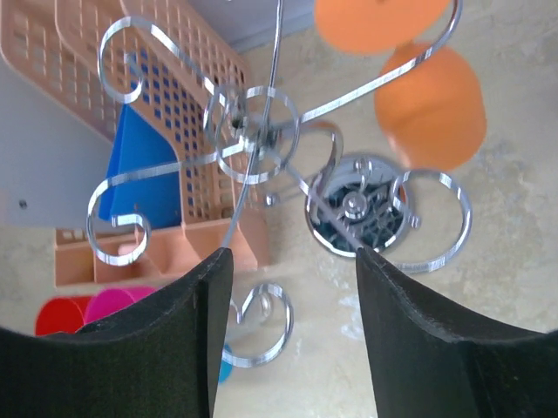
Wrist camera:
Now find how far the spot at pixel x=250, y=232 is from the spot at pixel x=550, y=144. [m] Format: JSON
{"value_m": 0.389}
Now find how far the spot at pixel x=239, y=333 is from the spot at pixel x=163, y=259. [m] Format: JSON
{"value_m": 0.161}
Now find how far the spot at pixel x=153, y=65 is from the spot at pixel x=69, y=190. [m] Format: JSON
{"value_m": 0.201}
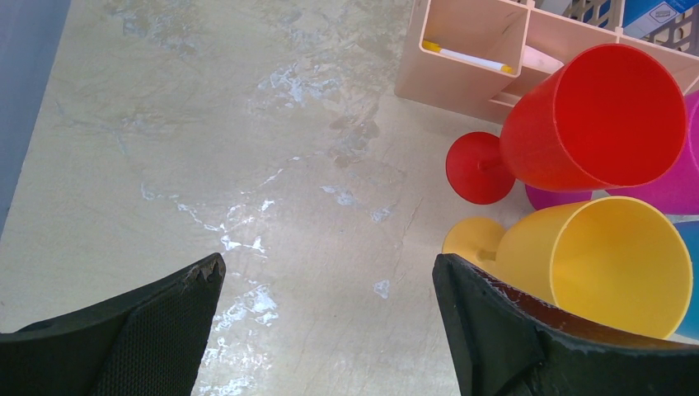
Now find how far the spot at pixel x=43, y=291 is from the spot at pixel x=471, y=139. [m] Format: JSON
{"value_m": 0.417}
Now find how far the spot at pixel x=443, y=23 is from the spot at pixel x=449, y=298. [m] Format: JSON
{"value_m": 0.274}
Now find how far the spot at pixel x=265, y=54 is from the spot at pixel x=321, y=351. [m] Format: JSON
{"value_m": 0.289}
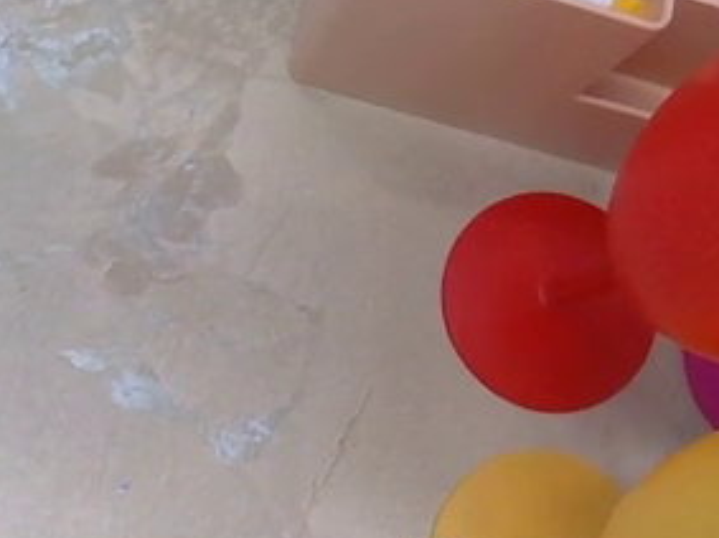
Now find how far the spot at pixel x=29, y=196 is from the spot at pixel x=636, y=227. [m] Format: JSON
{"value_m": 0.183}
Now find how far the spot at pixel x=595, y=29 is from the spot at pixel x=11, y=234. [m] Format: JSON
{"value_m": 0.179}
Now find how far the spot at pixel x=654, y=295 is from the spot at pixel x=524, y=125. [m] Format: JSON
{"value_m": 0.127}
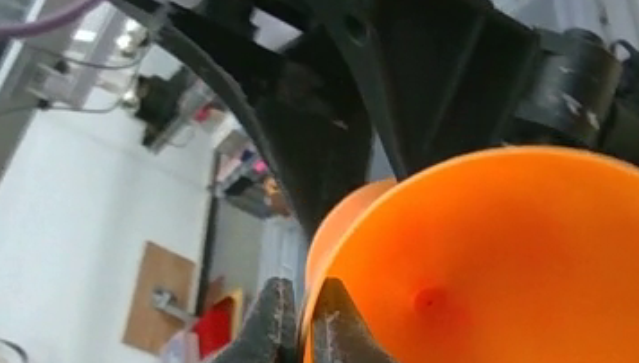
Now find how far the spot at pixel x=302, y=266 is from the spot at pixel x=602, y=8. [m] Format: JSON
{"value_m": 0.455}
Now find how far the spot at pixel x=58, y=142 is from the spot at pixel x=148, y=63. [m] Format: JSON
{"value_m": 1.395}
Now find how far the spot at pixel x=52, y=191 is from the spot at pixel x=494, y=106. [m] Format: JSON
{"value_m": 2.855}
